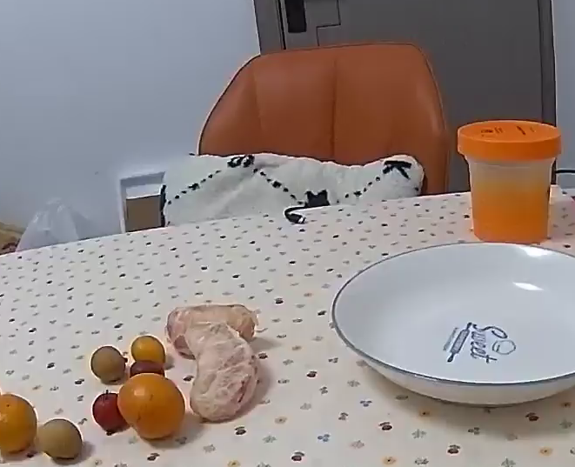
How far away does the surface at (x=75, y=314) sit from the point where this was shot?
576 millimetres
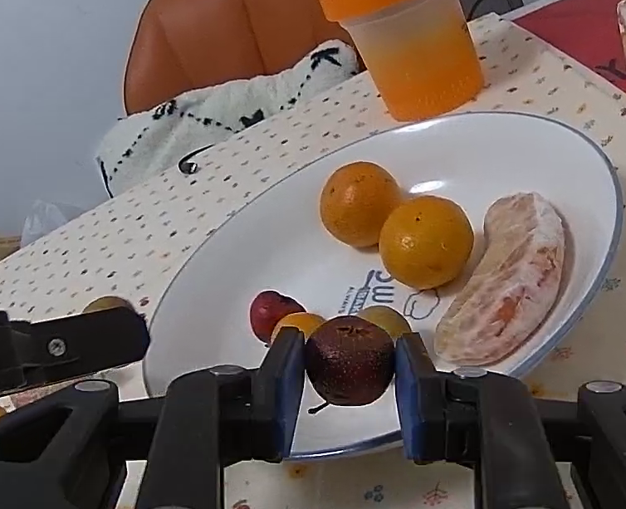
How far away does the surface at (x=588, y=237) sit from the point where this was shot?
204 millimetres
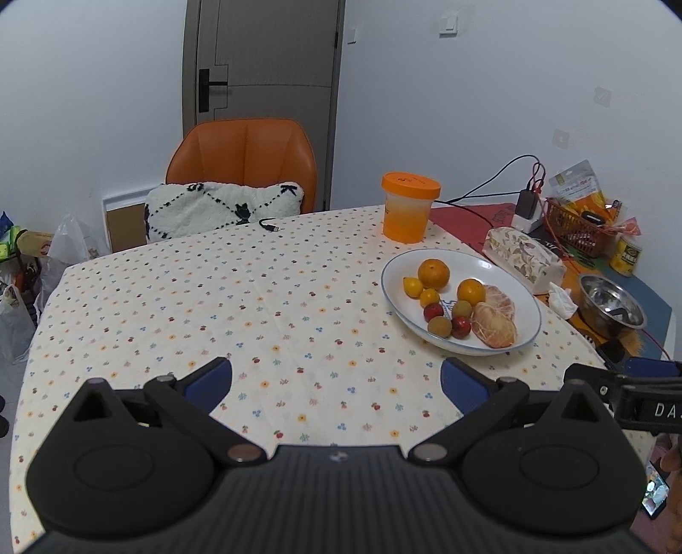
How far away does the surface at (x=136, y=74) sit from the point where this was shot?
1047 millimetres
